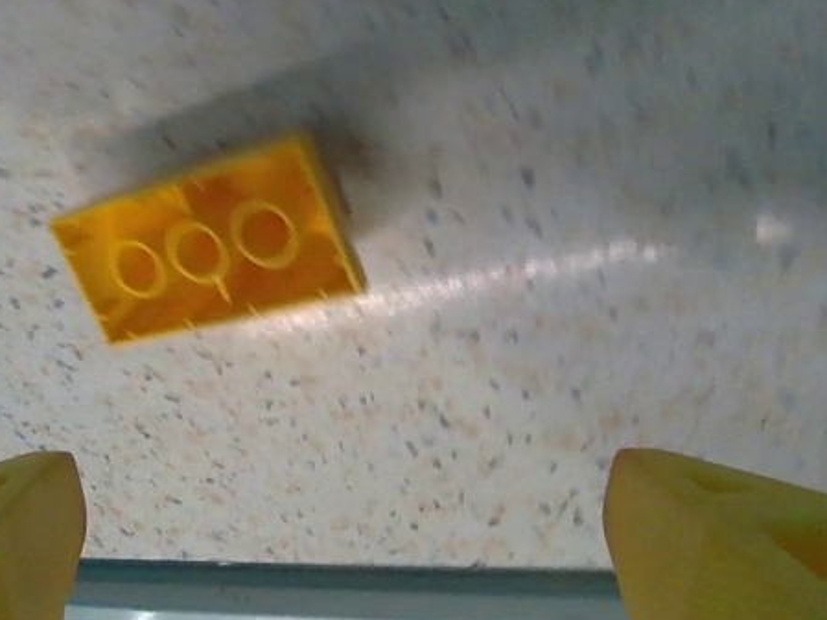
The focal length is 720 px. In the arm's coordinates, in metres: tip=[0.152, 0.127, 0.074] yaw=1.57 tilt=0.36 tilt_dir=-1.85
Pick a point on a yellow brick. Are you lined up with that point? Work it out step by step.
Yellow brick: pixel (210, 240)
Going straight down, the gripper lands at: (448, 283)
Offset right in the image ≈ -0.045 m
Offset up in the image ≈ 0.011 m
Image right, in the arm's axes = (cos(yaw), sin(yaw)) = (cos(1.57), sin(1.57)) = (0.001, 1.000)
Image up, in the arm's axes = (-sin(yaw), cos(yaw)) = (-1.000, 0.001)
Move = offset right × image right + offset up × image up = -0.045 × (0.001, 1.000) + 0.011 × (-1.000, 0.001) = (-0.011, -0.045) m
New position = tip + move = (0.152, 0.127) + (-0.011, -0.045) = (0.141, 0.082) m
Distance to move = √((-0.011)² + (-0.045)²) = 0.046 m
Lined up (within 0.02 m)? 0.046 ≥ 0.02, so no
